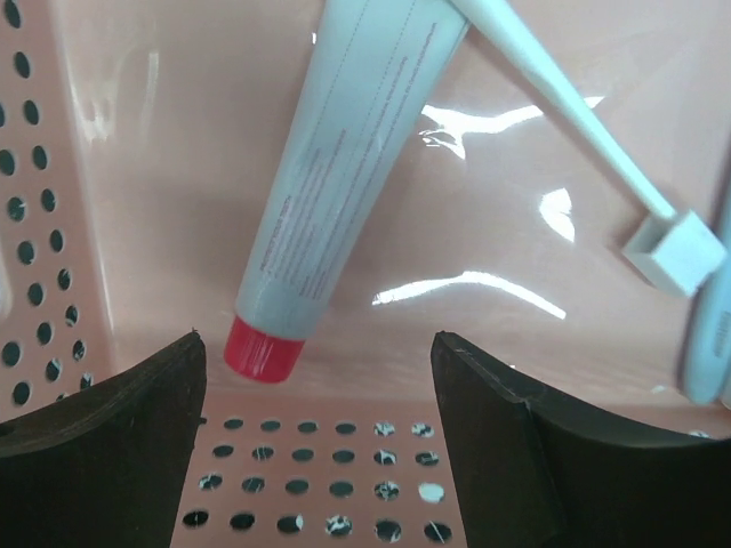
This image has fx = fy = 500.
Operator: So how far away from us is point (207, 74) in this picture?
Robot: Looks like 6.7 inches.
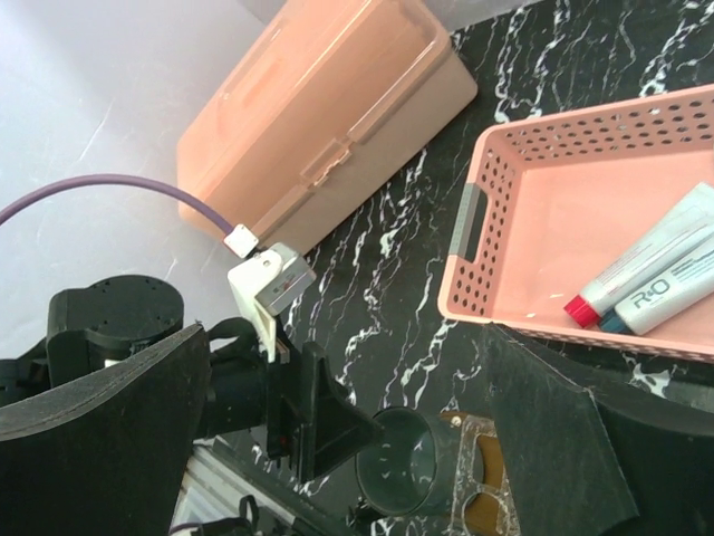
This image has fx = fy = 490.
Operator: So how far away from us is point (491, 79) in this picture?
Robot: Looks like 25.5 inches.
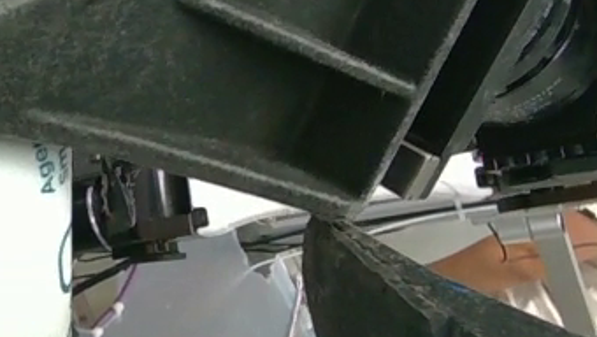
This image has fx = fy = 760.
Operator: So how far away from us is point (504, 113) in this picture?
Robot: Looks like 8.8 inches.
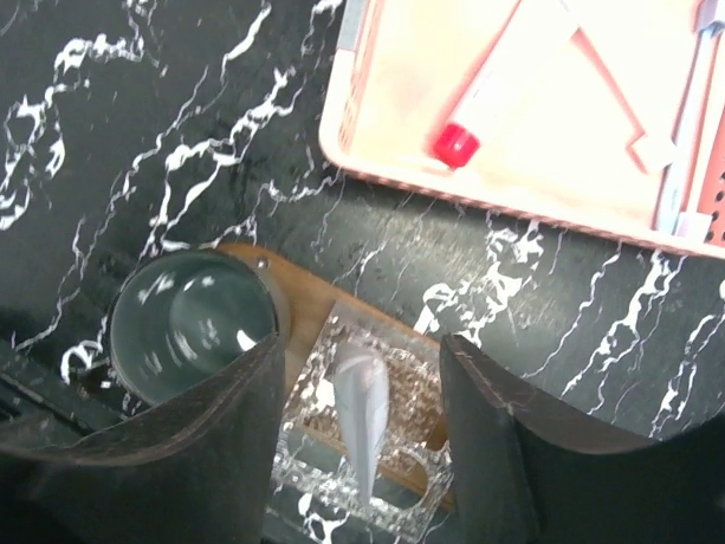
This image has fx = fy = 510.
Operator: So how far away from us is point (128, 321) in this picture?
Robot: Looks like 11.0 inches.
